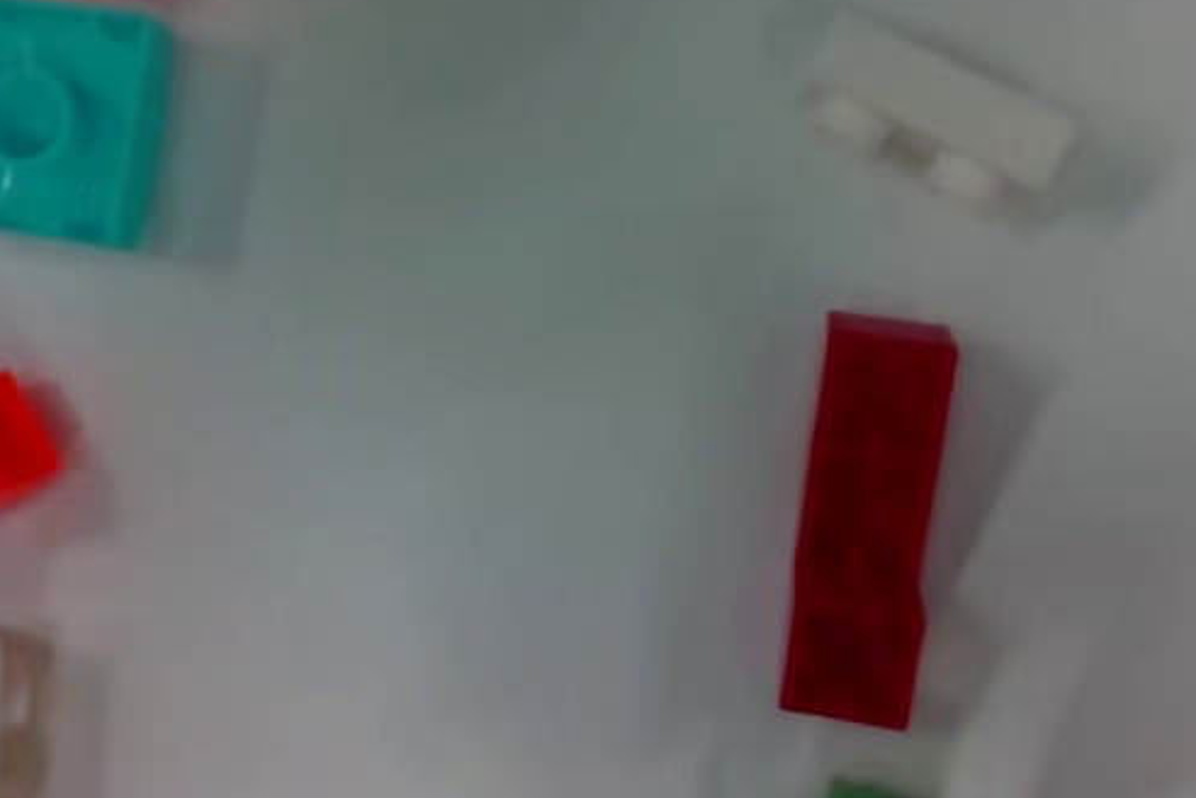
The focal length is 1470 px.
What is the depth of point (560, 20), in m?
0.199
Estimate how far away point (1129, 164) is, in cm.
19.0
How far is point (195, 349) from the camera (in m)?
0.201
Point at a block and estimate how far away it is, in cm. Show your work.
Location: (32, 120)
Edge pixels: (15, 229), (51, 3)
Size in the image = √((51 − 15)² + (229 − 3)²) = 229 px
Physical size ≈ 3.0 cm
Distance from the camera = focal length × physical size ÷ size in the image = 1470 × 3.0 ÷ 229 = 19.3 cm
